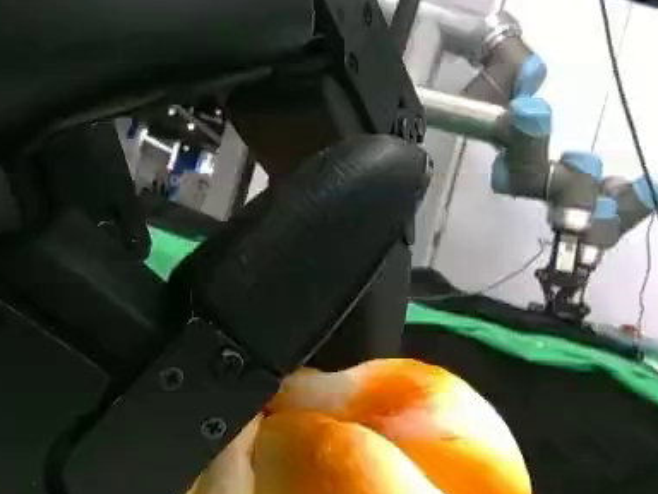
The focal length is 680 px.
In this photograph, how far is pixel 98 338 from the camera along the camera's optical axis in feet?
0.278

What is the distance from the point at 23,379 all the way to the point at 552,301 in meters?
1.231

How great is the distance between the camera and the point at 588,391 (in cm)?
74.1

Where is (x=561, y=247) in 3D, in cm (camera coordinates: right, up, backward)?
(41.4, -0.1, -120.9)

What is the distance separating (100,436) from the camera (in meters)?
0.085

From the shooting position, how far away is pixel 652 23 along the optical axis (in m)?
1.846

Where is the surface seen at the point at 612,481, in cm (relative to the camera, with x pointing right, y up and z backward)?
(30.2, -25.1, -72.3)

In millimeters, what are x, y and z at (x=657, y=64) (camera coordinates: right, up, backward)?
(900, 504, -1835)

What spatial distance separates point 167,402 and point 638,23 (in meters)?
2.072

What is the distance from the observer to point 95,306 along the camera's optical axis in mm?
84

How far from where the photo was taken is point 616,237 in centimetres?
125.4

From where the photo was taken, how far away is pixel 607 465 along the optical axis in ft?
2.384

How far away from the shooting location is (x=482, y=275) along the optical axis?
1813 mm

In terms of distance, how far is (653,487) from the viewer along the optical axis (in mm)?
712
